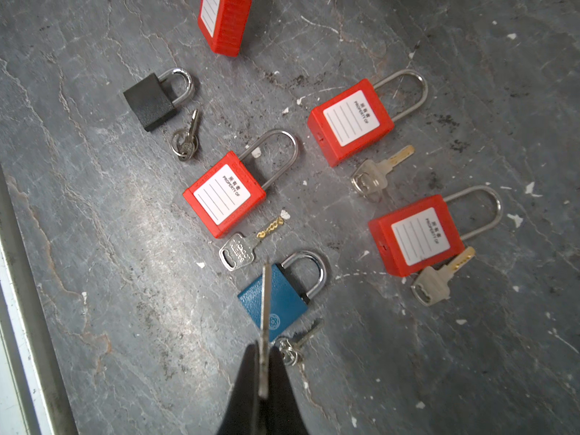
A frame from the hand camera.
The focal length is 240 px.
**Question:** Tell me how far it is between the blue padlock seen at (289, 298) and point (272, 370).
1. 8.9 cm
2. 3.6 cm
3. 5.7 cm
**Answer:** 1

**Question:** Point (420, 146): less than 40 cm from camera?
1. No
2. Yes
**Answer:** 2

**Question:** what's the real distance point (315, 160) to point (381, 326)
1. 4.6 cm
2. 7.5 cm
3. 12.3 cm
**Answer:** 3

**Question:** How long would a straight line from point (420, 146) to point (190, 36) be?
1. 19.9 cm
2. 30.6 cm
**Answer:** 1

